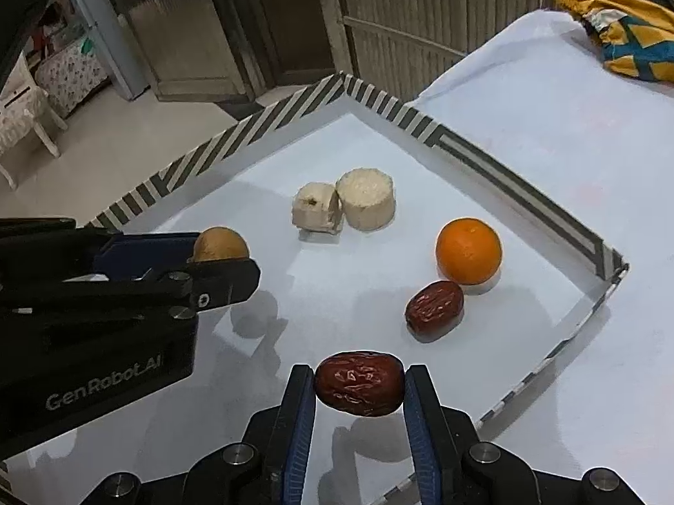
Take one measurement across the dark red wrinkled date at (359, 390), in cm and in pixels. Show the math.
True size ≈ 1.9 cm
Edge pixels: (359, 351), (359, 415)
Size in the image = 415 - 351 = 64 px
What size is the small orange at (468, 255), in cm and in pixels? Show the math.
True size ≈ 3.1 cm
Edge pixels: (468, 218), (468, 284)
Size in the image = 284 - 218 = 66 px
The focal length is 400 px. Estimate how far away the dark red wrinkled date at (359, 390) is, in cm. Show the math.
Depth = focal length × true size / size in the image = 400 × 1.9 / 64 = 11.9 cm
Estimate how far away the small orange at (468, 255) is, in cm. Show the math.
Depth = focal length × true size / size in the image = 400 × 3.1 / 66 = 18.8 cm
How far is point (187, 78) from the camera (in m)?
1.874
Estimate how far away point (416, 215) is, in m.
0.218
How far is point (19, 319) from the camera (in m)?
0.064
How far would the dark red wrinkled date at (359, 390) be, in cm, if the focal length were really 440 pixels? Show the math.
Depth = focal length × true size / size in the image = 440 × 1.9 / 64 = 13.1 cm
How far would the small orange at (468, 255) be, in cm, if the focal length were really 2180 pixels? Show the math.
Depth = focal length × true size / size in the image = 2180 × 3.1 / 66 = 102.4 cm
